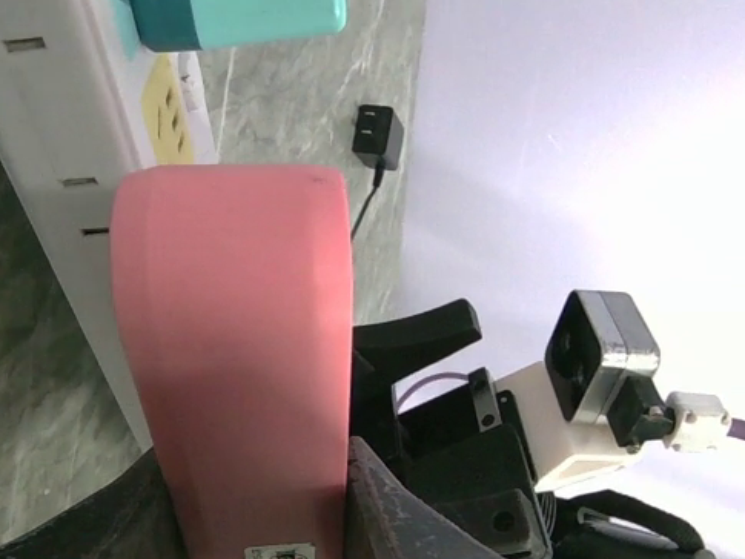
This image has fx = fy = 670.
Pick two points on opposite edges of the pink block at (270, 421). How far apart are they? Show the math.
True size ≈ 3.0 cm
Opposite edges: (149, 428), (347, 418)
Size in the image = sqrt((347 - 149)^2 + (428 - 418)^2) = 198 px
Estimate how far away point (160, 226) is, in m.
0.08
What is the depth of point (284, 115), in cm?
35.9
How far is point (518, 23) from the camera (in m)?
0.64
